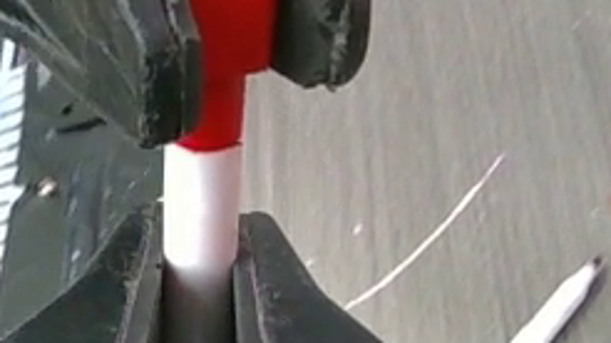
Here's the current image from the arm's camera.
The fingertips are 21 cm off the table.
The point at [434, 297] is 0 cm above the table.
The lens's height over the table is 32 cm.
